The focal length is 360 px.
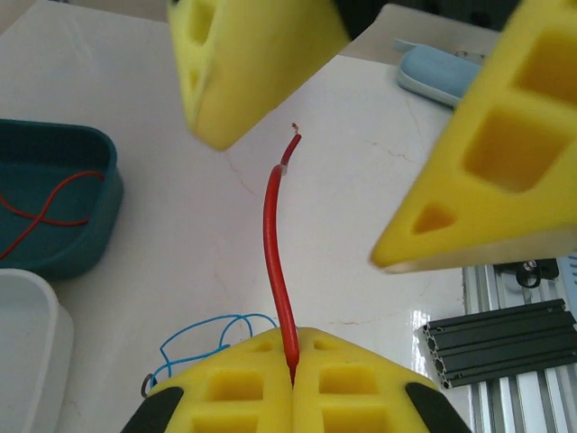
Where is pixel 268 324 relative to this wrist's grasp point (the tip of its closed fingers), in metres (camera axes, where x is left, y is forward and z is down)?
(0.022, 0.257, 0.072)

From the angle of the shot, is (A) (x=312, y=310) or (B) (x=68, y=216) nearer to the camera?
(A) (x=312, y=310)

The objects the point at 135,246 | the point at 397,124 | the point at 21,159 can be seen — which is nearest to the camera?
the point at 135,246

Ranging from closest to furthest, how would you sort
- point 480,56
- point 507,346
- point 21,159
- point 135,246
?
point 507,346
point 135,246
point 21,159
point 480,56

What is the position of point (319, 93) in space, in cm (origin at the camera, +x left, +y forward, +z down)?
(-4.6, 52.9, -18.3)

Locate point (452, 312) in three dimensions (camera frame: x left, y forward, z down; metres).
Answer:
(-0.171, 0.369, 0.101)

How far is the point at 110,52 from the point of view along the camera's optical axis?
1.777 ft

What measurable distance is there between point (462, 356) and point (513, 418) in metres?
0.069

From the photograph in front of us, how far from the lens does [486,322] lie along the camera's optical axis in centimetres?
34.4

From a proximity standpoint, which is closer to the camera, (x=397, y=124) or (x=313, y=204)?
(x=313, y=204)

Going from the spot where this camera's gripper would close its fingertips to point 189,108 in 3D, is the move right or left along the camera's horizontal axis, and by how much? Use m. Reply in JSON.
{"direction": "left", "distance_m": 0.028}

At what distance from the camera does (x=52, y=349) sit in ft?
0.882

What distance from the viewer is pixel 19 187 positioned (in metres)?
0.404

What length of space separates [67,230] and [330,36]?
37.8cm

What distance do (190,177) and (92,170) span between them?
0.114 metres

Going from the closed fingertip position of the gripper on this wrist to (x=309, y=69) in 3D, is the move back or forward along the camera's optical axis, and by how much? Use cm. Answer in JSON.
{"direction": "forward", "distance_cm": 2.0}

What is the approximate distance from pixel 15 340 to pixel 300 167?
0.346m

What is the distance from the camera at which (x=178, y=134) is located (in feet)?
1.530

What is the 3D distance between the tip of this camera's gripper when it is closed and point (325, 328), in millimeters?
272

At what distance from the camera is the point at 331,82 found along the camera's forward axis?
54.4 centimetres

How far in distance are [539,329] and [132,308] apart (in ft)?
1.305

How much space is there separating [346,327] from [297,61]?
29.9 centimetres

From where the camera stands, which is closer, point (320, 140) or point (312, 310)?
point (312, 310)

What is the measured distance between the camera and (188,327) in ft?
1.126

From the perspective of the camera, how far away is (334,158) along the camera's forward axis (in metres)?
0.467

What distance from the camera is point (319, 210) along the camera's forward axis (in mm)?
423

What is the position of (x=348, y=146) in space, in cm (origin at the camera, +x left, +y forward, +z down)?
(-8.0, 47.9, -9.4)
